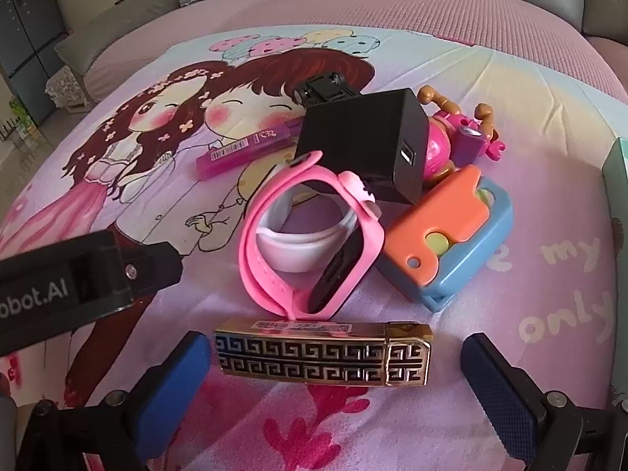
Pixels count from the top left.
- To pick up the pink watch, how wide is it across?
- ~49 mm
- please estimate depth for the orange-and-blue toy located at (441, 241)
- ~120 mm
